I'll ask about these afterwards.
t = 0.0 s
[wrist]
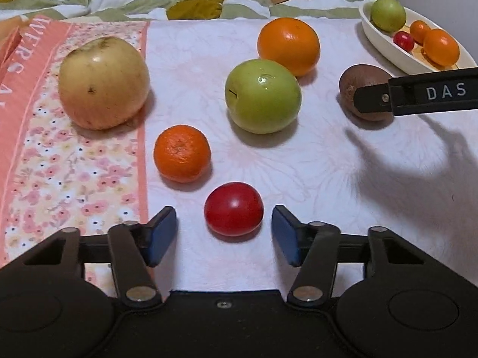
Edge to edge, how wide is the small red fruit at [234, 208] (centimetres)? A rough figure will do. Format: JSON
{"result_cm": 3}
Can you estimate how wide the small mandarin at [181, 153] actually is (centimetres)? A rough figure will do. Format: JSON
{"result_cm": 4}
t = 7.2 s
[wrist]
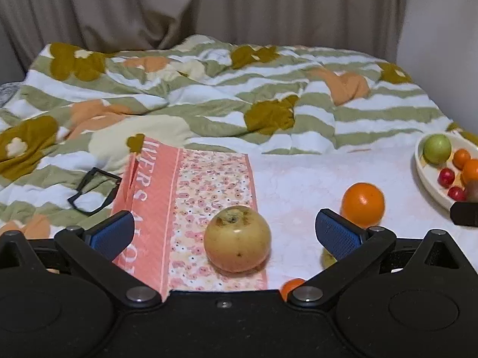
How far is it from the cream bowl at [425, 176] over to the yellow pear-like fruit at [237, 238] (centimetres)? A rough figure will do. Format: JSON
{"result_cm": 30}
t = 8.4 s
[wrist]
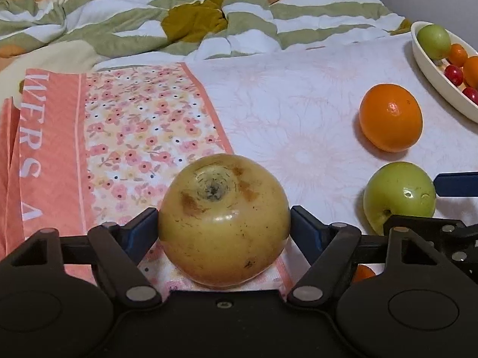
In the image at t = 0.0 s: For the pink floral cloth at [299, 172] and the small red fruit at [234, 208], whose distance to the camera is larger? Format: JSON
{"result": "pink floral cloth"}
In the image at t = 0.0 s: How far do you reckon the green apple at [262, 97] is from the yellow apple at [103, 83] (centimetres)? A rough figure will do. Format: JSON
{"result_cm": 11}
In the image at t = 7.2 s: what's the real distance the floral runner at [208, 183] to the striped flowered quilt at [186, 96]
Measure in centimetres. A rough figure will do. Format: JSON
{"result_cm": 57}
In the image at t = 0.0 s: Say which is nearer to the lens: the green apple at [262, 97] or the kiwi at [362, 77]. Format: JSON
{"result": "green apple"}
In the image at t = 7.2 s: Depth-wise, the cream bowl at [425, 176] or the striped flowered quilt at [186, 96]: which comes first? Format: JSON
{"result": "cream bowl"}
